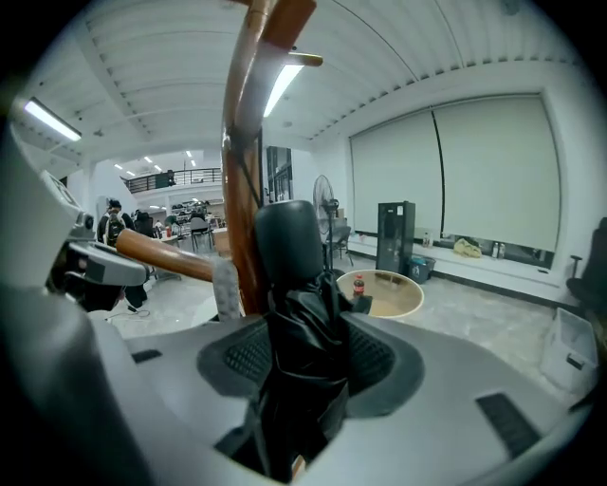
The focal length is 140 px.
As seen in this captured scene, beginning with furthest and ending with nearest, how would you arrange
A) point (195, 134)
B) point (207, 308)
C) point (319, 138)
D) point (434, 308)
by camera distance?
point (319, 138), point (195, 134), point (434, 308), point (207, 308)

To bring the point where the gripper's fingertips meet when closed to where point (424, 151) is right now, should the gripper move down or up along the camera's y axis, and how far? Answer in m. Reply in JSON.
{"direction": "up", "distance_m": 1.454}

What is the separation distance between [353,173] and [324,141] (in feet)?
3.850

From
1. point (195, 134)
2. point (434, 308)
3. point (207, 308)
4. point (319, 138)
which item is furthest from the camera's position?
point (319, 138)

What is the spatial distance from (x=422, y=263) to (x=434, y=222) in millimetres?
765

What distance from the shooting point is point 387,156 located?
2.218 meters

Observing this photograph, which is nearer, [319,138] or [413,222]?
[413,222]

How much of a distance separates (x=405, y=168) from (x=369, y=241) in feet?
4.877

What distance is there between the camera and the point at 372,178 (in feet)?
8.512

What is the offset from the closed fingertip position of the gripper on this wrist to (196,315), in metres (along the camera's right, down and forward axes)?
(-0.721, 0.445, 0.629)

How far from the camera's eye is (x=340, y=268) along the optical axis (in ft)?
7.833

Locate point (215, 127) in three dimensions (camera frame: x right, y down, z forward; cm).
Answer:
(-194.2, -236.6, 224.8)

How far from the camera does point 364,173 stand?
8.888ft

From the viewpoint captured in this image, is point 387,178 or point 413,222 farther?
point 387,178

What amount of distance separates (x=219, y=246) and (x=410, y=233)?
3.123 meters

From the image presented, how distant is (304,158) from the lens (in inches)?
157.59

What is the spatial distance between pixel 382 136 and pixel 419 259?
229.3cm

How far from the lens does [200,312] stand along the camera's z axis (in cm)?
77.2

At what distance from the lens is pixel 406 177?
80.38 inches

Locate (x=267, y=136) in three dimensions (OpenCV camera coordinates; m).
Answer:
(-0.953, -2.474, 2.920)

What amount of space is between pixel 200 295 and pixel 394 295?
2288 millimetres

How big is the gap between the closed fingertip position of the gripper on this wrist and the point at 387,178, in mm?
2919

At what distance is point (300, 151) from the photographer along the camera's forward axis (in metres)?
4.103

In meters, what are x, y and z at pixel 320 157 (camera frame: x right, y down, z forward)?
(0.324, -2.188, 3.474)

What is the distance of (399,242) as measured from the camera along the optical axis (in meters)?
1.625

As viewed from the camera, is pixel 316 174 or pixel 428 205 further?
pixel 316 174

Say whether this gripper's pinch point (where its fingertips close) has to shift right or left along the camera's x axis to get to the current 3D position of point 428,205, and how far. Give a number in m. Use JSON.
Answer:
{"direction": "right", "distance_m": 1.910}
